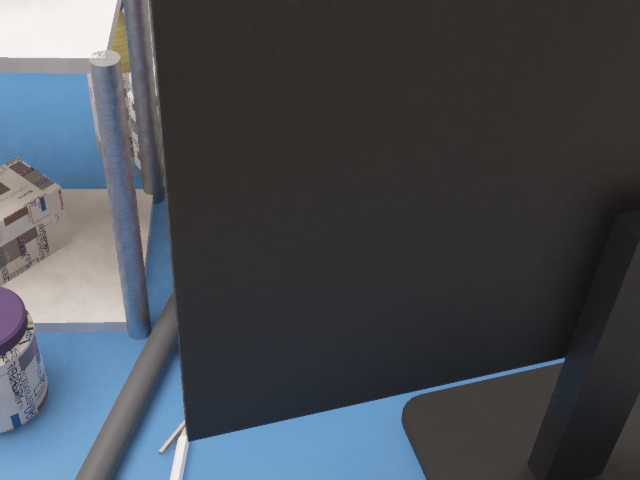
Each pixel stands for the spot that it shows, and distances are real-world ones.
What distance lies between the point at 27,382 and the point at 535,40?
48.9cm

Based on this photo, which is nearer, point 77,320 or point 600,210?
point 600,210

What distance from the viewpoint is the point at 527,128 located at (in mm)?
483

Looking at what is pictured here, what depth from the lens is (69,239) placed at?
2.925 ft

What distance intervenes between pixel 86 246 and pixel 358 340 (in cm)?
42.3

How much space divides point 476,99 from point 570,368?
263mm

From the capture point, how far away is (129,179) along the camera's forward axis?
703 millimetres

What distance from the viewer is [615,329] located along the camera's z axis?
592 mm

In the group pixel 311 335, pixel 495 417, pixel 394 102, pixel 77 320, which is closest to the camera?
pixel 394 102

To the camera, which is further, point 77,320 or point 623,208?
point 77,320

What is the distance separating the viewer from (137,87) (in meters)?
0.866

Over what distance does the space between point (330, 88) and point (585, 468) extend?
43.6 cm

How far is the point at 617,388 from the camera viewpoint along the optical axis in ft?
2.116

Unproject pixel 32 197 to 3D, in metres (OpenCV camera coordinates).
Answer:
(-0.266, -0.039, 0.834)

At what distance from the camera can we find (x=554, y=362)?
32.64 inches

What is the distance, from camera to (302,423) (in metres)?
0.765

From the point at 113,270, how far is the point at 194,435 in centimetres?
33.2

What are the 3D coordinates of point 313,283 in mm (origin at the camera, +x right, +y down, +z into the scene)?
(-4, 25, 514)

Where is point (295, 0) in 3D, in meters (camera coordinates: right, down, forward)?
(-0.011, -0.104, 0.389)

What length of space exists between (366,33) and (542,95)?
11.3cm

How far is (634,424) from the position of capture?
769 mm

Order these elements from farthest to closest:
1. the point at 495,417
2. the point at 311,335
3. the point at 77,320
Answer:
the point at 77,320
the point at 495,417
the point at 311,335
